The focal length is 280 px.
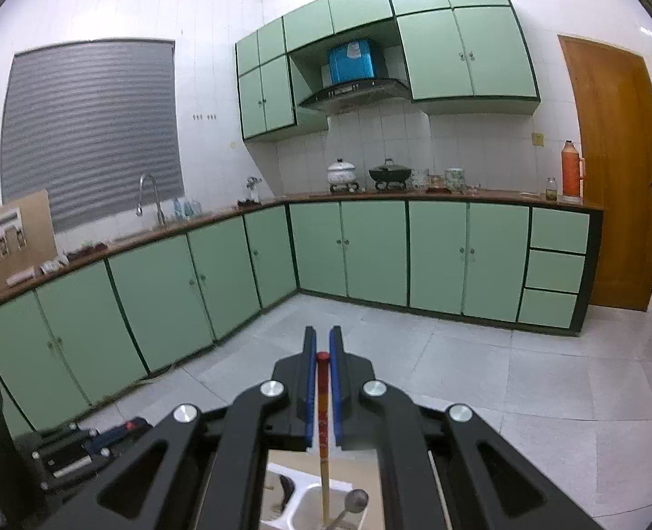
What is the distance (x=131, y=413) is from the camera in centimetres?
102.9

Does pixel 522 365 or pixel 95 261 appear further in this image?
pixel 522 365

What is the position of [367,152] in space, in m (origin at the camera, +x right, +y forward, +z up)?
(0.343, 2.155, 0.934)

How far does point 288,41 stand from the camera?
1.679 meters

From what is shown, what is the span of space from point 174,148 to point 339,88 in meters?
1.304

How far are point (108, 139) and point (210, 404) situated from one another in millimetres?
1833

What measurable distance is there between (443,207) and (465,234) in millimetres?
198

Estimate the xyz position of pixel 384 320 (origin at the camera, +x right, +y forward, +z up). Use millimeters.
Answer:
(389, 1785, -367)

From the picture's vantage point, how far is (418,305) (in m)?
1.759

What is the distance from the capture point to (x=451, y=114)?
166.6 cm

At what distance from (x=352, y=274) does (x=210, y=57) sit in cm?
229.9

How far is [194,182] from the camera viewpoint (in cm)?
198.0

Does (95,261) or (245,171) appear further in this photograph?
(245,171)

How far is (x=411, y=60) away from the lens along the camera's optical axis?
4.267ft

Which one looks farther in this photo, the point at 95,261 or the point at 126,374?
the point at 126,374

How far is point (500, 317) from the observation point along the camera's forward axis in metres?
1.435

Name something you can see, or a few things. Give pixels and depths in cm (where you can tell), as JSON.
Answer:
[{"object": "white two-compartment utensil holder", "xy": [293, 526]}, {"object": "red-capped chopstick", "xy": [323, 428]}, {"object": "leaning metal spoon", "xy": [351, 505], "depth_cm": 21.2}]

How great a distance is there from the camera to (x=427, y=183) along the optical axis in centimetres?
158.9
